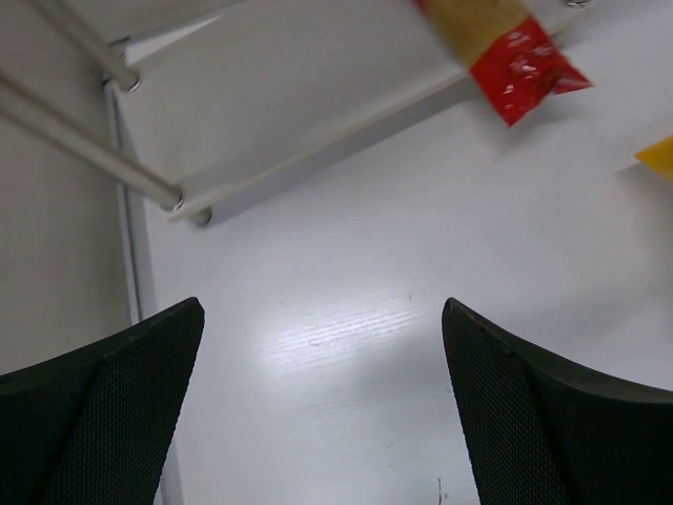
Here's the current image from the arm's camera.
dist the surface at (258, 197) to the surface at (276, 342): 17.2 cm
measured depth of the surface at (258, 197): 49.4 cm
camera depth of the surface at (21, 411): 6.4 cm
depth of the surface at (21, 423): 6.4 cm
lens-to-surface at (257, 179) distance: 43.2 cm
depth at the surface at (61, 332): 42.6 cm
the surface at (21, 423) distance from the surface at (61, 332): 43.6 cm
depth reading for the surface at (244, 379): 45.4 cm
